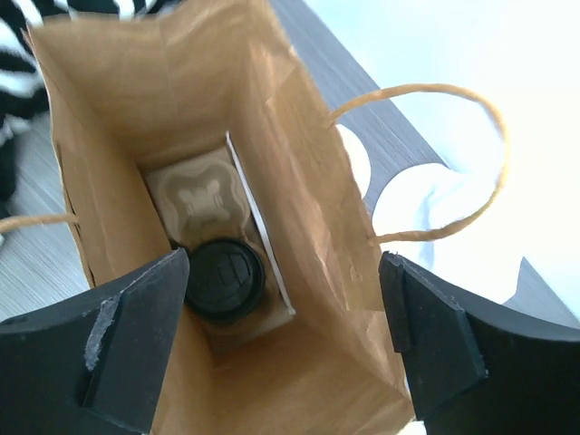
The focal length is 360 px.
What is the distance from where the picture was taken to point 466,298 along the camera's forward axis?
0.093 meters

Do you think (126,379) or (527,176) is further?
(527,176)

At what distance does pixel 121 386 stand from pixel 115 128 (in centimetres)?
25.8

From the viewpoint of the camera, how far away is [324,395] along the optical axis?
9.91 inches

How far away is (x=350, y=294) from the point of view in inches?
9.33

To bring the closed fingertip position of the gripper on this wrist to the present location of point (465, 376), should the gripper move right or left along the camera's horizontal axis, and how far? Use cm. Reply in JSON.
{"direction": "right", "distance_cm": 4.1}

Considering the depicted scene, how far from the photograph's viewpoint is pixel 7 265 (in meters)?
0.412

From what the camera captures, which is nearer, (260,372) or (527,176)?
(260,372)

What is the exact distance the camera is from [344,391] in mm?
245

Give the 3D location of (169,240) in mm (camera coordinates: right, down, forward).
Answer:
(-156, 30, 455)

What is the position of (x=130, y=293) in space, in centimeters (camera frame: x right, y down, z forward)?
(-4.3, 2.1, 9.5)

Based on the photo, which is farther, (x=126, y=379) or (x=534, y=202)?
(x=534, y=202)

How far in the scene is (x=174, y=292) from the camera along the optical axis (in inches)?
5.11

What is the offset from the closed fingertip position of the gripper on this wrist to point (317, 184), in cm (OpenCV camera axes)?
(2.0, -3.9, 8.4)

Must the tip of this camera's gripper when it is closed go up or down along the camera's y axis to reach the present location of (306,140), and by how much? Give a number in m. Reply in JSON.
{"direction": "up", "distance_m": 0.066}

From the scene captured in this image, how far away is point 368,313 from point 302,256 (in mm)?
93

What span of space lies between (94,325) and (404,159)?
55.5 centimetres

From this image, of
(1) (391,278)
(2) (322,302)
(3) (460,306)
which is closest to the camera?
(3) (460,306)

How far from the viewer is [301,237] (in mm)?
283

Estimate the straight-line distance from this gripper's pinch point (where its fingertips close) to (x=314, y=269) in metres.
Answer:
0.140

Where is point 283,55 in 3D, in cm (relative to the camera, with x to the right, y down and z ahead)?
(-0.5, -9.7, 21.2)

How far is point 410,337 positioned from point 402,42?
1.586 ft

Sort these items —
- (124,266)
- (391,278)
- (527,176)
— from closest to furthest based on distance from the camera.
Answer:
(391,278)
(124,266)
(527,176)

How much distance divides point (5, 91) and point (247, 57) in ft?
0.916

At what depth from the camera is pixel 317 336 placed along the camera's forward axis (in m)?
0.360

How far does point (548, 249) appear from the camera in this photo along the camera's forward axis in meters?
0.573

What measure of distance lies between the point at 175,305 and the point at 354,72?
0.530 metres
